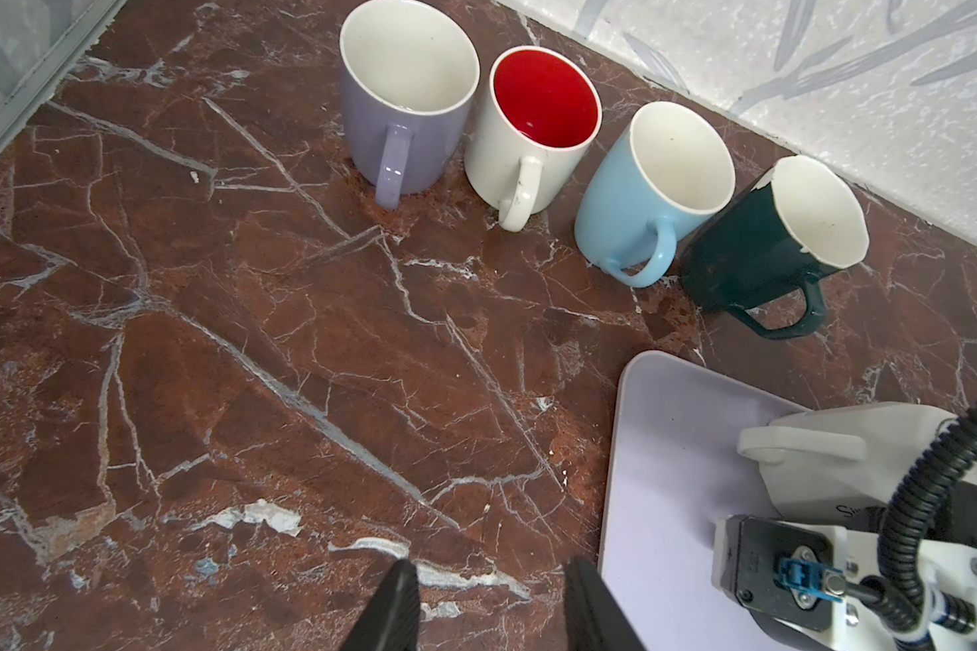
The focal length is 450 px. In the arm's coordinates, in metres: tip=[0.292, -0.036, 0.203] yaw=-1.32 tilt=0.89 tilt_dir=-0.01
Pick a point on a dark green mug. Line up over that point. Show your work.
Dark green mug: at (747, 257)
Going straight down, the gripper lands at: (388, 546)
Gap right in the picture ~ 0.234 m
Gap up in the picture ~ 0.177 m
Picture right, in the arm's axes = (cos(yaw), sin(yaw)) = (cos(-1.32), sin(-1.32)) = (0.248, -0.969)
Picture up, in the arm's axes = (-sin(yaw), cos(yaw)) = (0.969, 0.248)
Move = gap right * picture right + gap up * picture up = 0.234 * (0.248, -0.969) + 0.177 * (0.969, 0.248) = (0.230, -0.183) m
Goal = tip + move = (0.292, -0.036) + (0.230, -0.183) = (0.522, -0.219) m
Length of the move = sqrt(0.230**2 + (-0.183)**2) = 0.294 m
Lined up already (within 0.02 m)? 0.294 >= 0.02, so no
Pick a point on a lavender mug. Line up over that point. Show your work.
Lavender mug: at (367, 133)
Going straight down, the gripper lands at: (388, 546)
Gap right in the picture ~ -0.036 m
Gap up in the picture ~ 0.229 m
Picture right, in the arm's axes = (cos(yaw), sin(yaw)) = (cos(-1.32), sin(-1.32)) = (0.248, -0.969)
Picture up, in the arm's axes = (-sin(yaw), cos(yaw)) = (0.969, 0.248)
Move = gap right * picture right + gap up * picture up = -0.036 * (0.248, -0.969) + 0.229 * (0.969, 0.248) = (0.213, 0.092) m
Goal = tip + move = (0.292, -0.036) + (0.213, 0.092) = (0.505, 0.056) m
Length of the move = sqrt(0.213**2 + 0.092**2) = 0.232 m
Lined up already (within 0.02 m)? 0.232 >= 0.02, so no
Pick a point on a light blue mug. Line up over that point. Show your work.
Light blue mug: at (635, 209)
Going straight down, the gripper lands at: (388, 546)
Gap right in the picture ~ 0.139 m
Gap up in the picture ~ 0.192 m
Picture right, in the arm's axes = (cos(yaw), sin(yaw)) = (cos(-1.32), sin(-1.32)) = (0.248, -0.969)
Picture up, in the arm's axes = (-sin(yaw), cos(yaw)) = (0.969, 0.248)
Move = gap right * picture right + gap up * picture up = 0.139 * (0.248, -0.969) + 0.192 * (0.969, 0.248) = (0.221, -0.087) m
Goal = tip + move = (0.292, -0.036) + (0.221, -0.087) = (0.513, -0.123) m
Length of the move = sqrt(0.221**2 + (-0.087)**2) = 0.238 m
Lined up already (within 0.02 m)? 0.238 >= 0.02, so no
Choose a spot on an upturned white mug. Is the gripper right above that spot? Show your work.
Upturned white mug: at (836, 449)
Going straight down, the gripper lands at: (388, 546)
Gap right in the picture ~ 0.279 m
Gap up in the picture ~ 0.050 m
Picture right, in the arm's axes = (cos(yaw), sin(yaw)) = (cos(-1.32), sin(-1.32)) = (0.248, -0.969)
Picture up, in the arm's axes = (-sin(yaw), cos(yaw)) = (0.969, 0.248)
Move = gap right * picture right + gap up * picture up = 0.279 * (0.248, -0.969) + 0.050 * (0.969, 0.248) = (0.118, -0.258) m
Goal = tip + move = (0.292, -0.036) + (0.118, -0.258) = (0.410, -0.294) m
Length of the move = sqrt(0.118**2 + (-0.258)**2) = 0.284 m
Lined up (within 0.02 m)? 0.284 >= 0.02, so no
